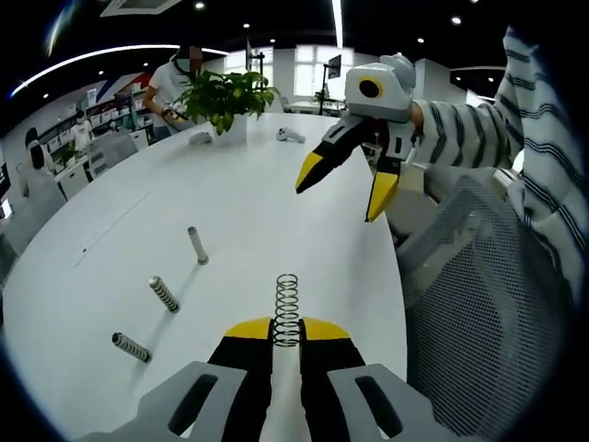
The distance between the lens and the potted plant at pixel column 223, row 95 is 0.54 m.
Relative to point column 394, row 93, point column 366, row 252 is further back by 0.14 m.
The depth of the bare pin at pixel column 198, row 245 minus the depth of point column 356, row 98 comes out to 0.06 m.
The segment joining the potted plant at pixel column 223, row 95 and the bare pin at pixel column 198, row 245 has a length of 0.59 m.
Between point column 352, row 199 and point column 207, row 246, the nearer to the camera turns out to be point column 207, row 246.
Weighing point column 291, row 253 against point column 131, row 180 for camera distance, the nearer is point column 291, row 253.
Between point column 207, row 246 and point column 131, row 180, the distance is 0.52 m.
